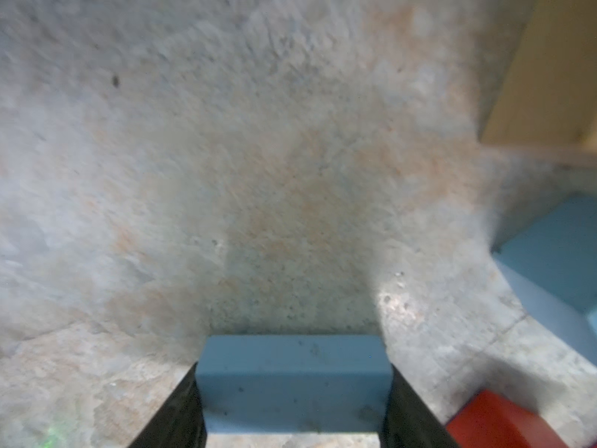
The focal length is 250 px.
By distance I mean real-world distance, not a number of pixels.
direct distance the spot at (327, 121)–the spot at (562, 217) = 7 cm
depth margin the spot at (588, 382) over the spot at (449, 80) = 3 cm
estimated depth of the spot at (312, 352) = 8 cm
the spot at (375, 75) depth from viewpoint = 7 cm
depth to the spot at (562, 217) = 7 cm
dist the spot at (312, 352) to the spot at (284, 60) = 8 cm
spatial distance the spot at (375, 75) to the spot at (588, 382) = 13 cm
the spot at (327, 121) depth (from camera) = 7 cm
